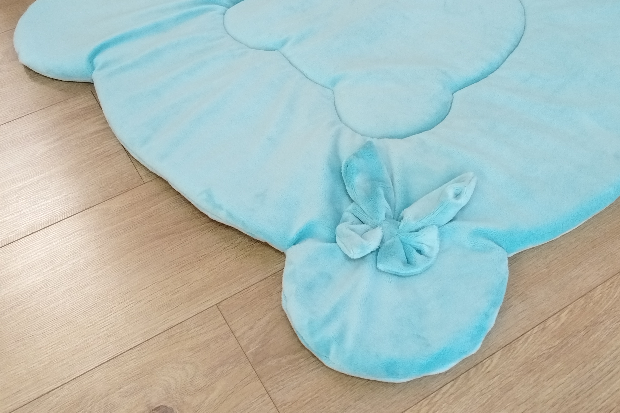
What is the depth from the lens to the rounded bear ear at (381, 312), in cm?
84.2
